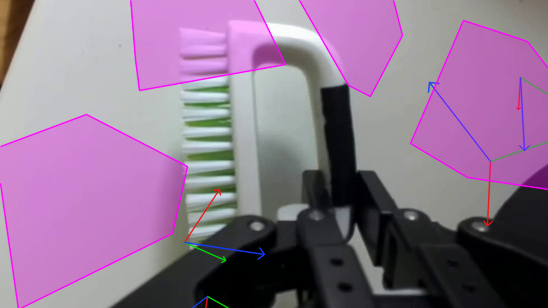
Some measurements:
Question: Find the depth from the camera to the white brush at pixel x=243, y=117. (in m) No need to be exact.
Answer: 0.15 m

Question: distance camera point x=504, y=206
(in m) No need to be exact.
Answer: 0.20 m

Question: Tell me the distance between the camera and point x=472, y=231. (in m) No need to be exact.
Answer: 0.12 m

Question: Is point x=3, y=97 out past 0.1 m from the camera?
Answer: yes

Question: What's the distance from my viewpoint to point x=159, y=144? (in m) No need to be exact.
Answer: 0.19 m

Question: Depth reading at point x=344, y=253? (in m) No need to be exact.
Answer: 0.10 m

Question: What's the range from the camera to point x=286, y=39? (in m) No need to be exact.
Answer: 0.15 m

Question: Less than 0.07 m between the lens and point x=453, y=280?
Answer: no

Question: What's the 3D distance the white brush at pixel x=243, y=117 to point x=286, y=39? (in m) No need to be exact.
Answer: 0.03 m

